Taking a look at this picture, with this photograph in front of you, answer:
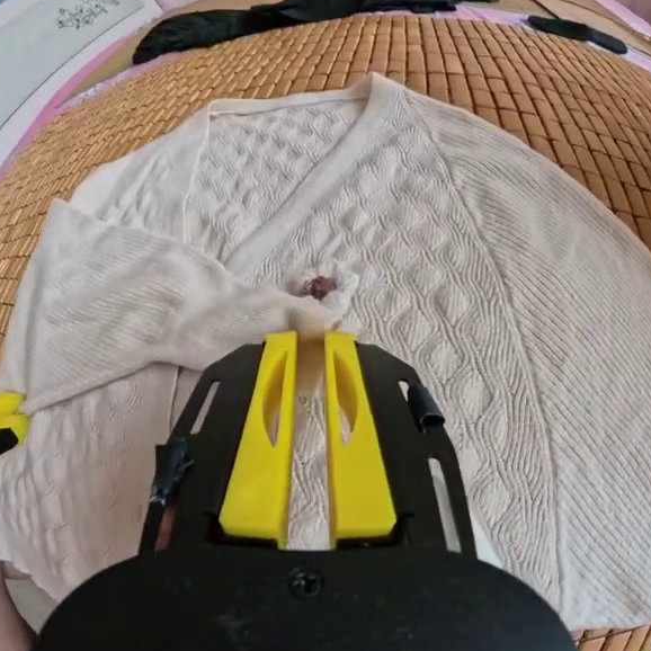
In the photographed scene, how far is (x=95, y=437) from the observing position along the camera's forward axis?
20.0 cm

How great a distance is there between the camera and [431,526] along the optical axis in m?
0.056

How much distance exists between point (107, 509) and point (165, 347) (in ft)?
0.437

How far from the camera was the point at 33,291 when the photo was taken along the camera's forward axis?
0.267 metres

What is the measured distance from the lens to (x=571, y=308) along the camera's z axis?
181mm

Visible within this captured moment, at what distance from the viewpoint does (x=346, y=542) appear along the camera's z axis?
56 mm

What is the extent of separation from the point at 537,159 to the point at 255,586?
347mm

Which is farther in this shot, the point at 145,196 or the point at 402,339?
the point at 145,196

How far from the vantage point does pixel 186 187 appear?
0.993 ft

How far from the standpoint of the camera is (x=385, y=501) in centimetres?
6.2

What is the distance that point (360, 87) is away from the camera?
0.319 meters

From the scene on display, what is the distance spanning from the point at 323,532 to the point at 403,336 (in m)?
0.126

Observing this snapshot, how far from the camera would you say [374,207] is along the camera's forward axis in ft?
0.808

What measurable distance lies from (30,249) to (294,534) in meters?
0.567

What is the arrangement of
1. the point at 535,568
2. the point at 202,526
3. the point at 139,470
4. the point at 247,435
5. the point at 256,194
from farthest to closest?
the point at 256,194, the point at 139,470, the point at 535,568, the point at 247,435, the point at 202,526

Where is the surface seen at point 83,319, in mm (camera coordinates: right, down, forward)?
(-227, -7, 246)

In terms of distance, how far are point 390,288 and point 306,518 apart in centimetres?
15.3

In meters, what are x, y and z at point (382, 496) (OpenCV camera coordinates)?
(0.013, 0.037, 0.063)

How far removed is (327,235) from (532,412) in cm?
19.0

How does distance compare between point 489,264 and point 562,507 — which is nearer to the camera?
point 562,507

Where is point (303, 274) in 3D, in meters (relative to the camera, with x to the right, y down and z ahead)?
(-0.016, -0.038, 0.230)

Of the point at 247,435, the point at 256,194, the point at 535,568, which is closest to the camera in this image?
the point at 247,435

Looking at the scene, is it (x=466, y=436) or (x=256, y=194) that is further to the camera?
(x=256, y=194)
